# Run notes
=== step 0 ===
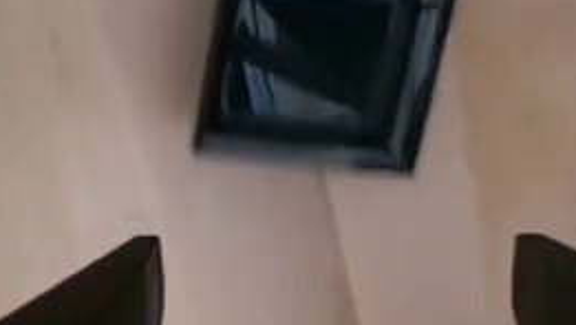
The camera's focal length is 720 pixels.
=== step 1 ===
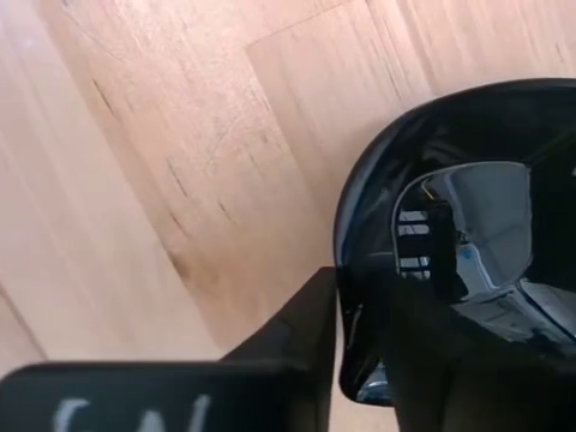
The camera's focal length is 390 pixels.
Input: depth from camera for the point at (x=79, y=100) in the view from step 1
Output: It's 4.5 inches away.
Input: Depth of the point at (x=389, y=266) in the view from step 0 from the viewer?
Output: 8.6 inches.
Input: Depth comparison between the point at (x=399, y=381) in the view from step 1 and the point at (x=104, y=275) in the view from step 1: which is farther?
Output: the point at (x=104, y=275) in the view from step 1
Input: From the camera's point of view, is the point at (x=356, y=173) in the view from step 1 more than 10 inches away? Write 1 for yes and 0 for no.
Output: 0
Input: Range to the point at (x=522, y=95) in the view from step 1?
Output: 3.7 inches.
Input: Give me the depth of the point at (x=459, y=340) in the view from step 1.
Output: About 2.5 inches from the camera.
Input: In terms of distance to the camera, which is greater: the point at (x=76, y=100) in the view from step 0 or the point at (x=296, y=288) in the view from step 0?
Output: The point at (x=296, y=288) in the view from step 0 is further away.
